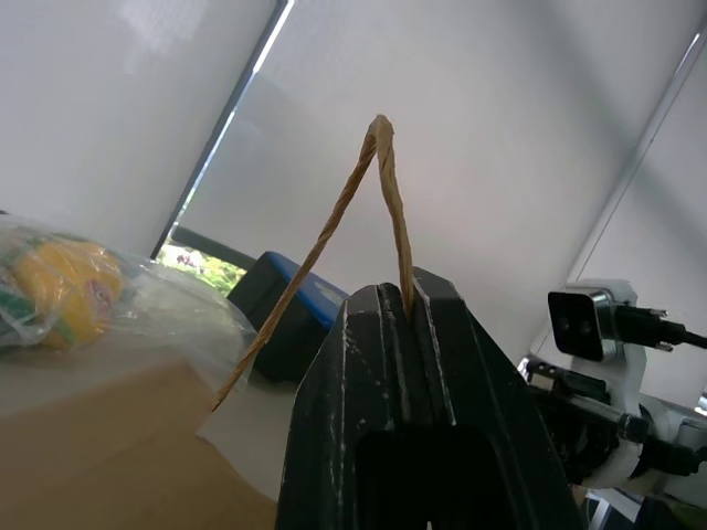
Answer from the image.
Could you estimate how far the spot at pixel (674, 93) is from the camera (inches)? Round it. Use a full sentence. From the lens, the spot at pixel (674, 93) is about 45 in away.
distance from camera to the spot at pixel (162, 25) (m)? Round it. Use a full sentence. Looking through the camera, the spot at pixel (162, 25) is about 0.60 m away.
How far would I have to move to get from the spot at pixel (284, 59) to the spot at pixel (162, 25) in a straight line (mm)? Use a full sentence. The 3D distance between the spot at pixel (284, 59) and the spot at pixel (162, 25) comes to 196 mm.
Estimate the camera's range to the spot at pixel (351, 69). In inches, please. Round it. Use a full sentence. The spot at pixel (351, 69) has a depth from the camera of 31 in.
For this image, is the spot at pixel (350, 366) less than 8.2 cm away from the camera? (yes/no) yes
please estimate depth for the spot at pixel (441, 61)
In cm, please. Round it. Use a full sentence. From the viewpoint of this photo, the spot at pixel (441, 61) is 85 cm away.
